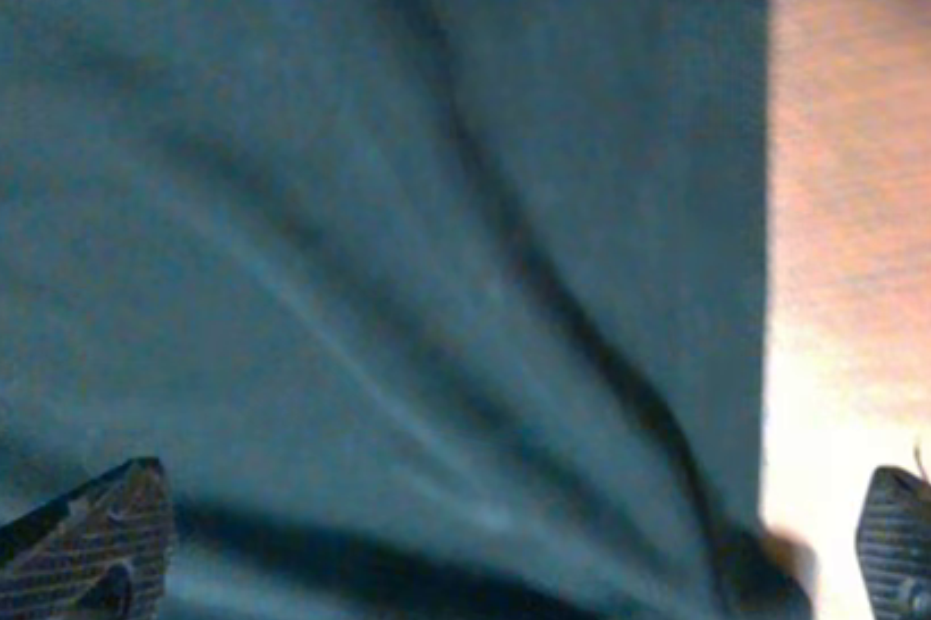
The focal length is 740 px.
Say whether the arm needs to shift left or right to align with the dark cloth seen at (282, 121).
My answer: left.
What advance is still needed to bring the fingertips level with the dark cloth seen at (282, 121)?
0.095 meters.
